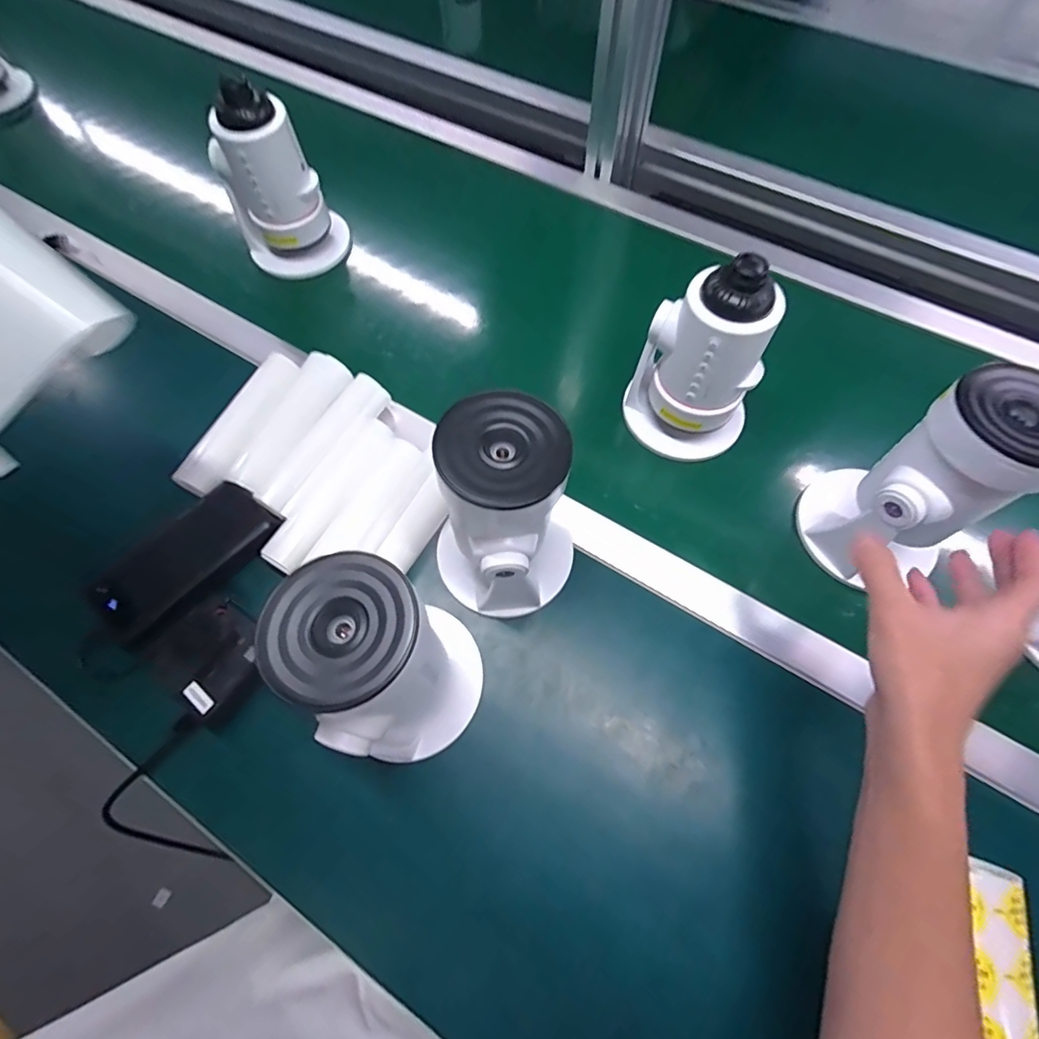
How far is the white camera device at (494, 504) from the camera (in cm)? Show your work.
Edge pixels: (501, 390), (504, 619)
True span ≈ 17.2 cm
Span in the image = sqrt((504 - 501)^2 + (619 - 390)^2) = 229 px
Focal length ≈ 510 px
Depth = focal length * true span / span in the image = 510 * 17.2 / 229 = 38.3 cm
